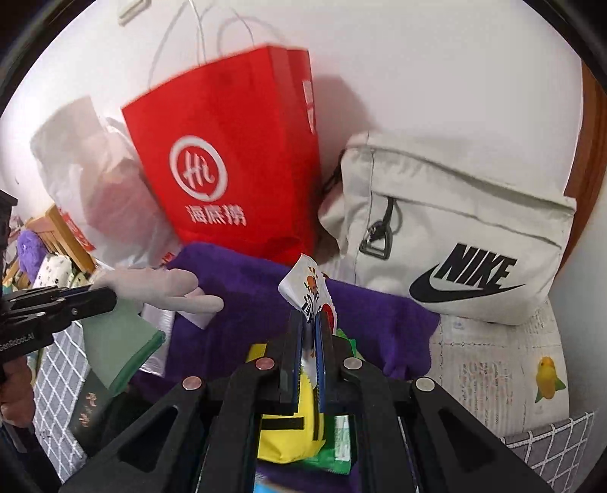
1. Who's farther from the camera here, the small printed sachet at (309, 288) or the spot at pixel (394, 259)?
The spot at pixel (394, 259)
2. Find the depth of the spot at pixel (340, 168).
0.300 m
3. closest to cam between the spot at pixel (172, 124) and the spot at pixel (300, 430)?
The spot at pixel (300, 430)
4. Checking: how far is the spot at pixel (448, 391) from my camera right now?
0.182 m
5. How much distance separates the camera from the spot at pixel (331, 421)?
0.156 m
